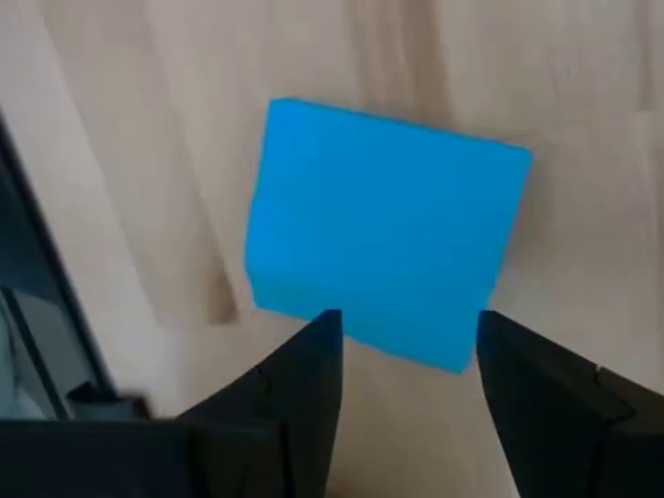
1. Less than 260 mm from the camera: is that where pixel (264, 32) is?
yes
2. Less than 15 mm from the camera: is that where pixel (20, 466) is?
no
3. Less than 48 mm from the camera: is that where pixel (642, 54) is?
no
